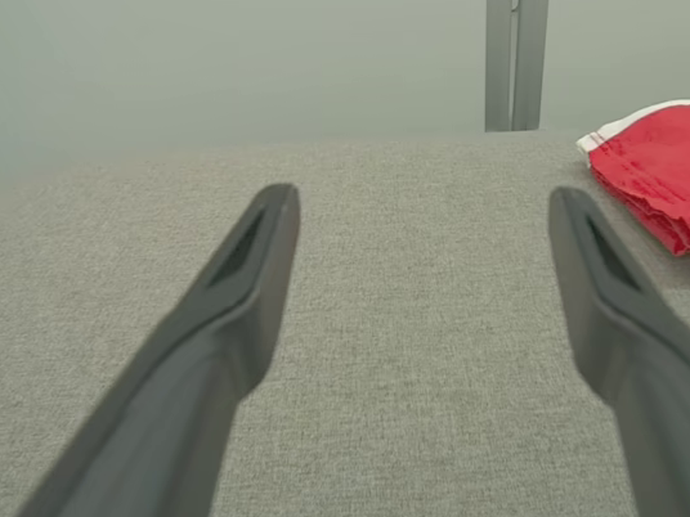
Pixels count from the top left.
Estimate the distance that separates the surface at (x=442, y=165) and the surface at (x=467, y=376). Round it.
22 cm
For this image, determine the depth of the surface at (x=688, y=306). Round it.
31 cm
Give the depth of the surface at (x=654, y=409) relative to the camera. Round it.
7 cm
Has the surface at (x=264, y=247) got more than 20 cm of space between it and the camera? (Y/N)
N
